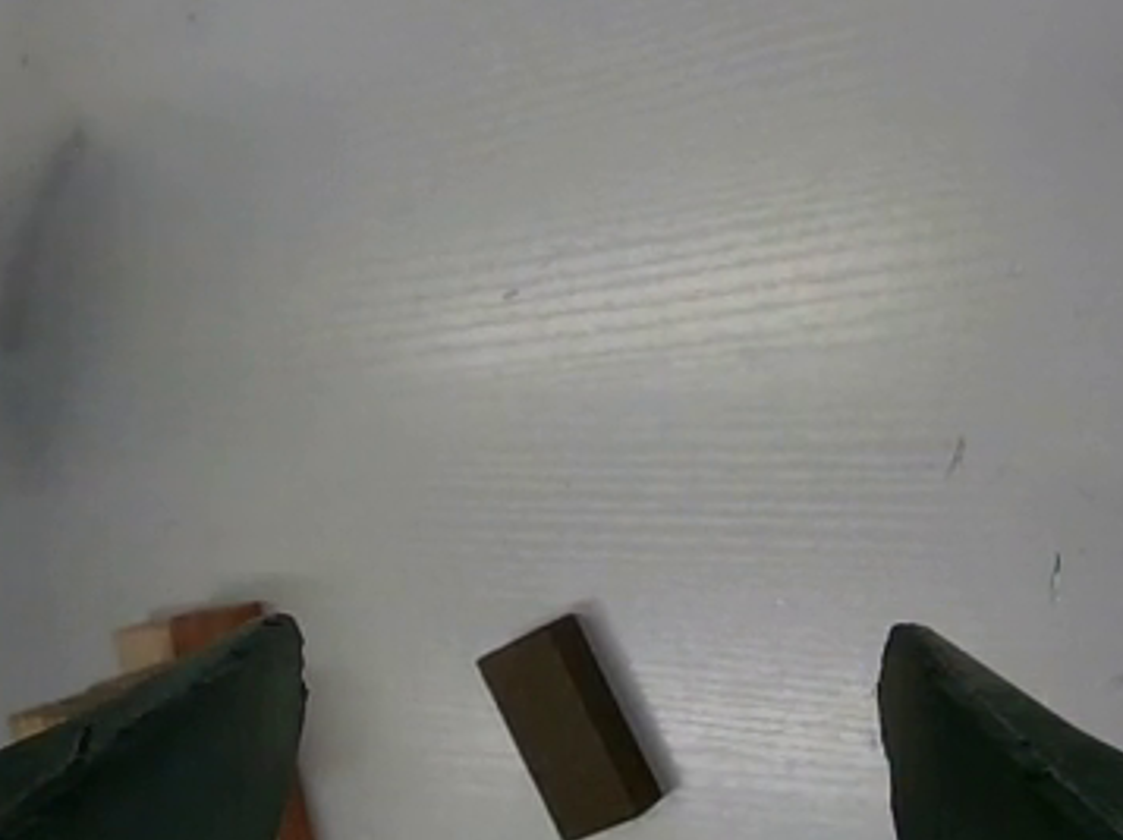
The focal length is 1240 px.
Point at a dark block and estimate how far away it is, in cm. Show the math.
Pixel: (567, 728)
Edges: (525, 637), (618, 826)
Span in the image = sqrt((618 - 525)^2 + (826 - 637)^2) = 211 px
Real span ≈ 5.9 cm
Distance from the camera = focal length * real span / span in the image = 1240 * 5.9 / 211 = 34.7 cm
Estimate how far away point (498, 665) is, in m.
0.359
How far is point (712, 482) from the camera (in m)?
0.335
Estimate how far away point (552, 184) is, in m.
0.344
